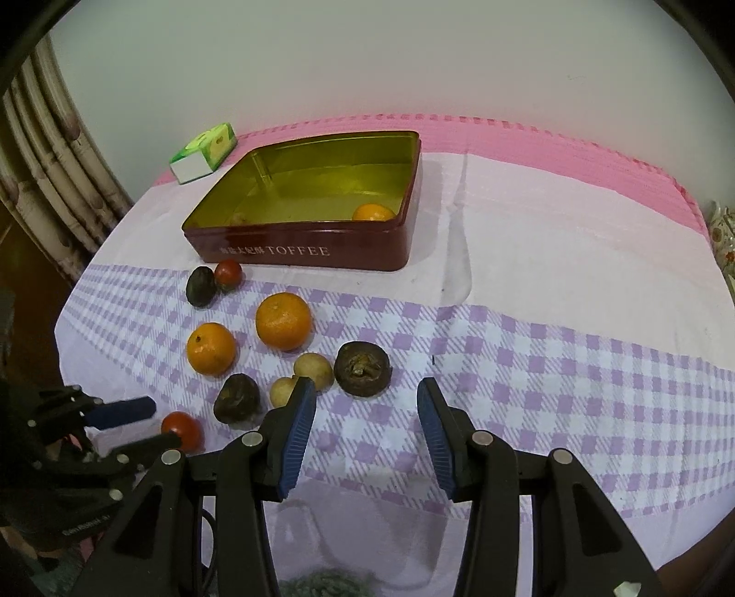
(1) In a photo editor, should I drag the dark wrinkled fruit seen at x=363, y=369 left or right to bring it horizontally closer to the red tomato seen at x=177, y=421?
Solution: left
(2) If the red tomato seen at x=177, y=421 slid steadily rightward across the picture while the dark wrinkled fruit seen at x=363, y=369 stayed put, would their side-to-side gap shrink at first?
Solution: yes
